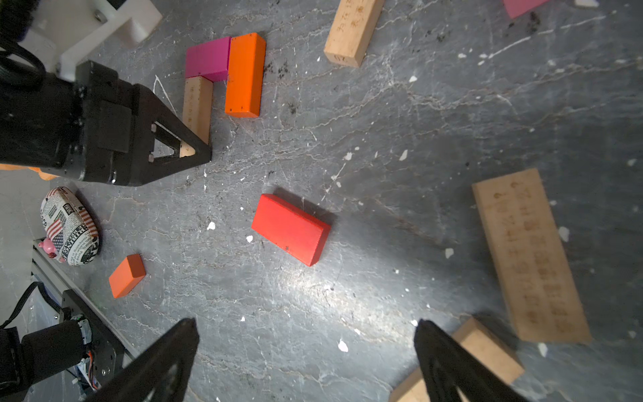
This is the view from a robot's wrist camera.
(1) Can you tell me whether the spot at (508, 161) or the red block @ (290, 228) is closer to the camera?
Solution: The spot at (508, 161)
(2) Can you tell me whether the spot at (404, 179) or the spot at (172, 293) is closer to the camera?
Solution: The spot at (404, 179)
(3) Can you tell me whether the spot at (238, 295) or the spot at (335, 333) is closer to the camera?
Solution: The spot at (335, 333)
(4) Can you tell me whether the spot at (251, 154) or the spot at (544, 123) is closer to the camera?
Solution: The spot at (544, 123)
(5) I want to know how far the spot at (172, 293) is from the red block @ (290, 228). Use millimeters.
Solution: 192mm
